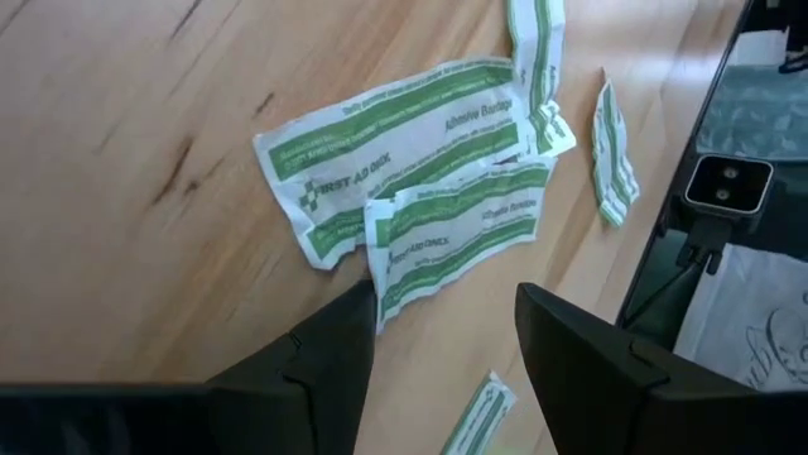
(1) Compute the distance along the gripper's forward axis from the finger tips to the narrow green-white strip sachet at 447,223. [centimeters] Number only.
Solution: 1.3
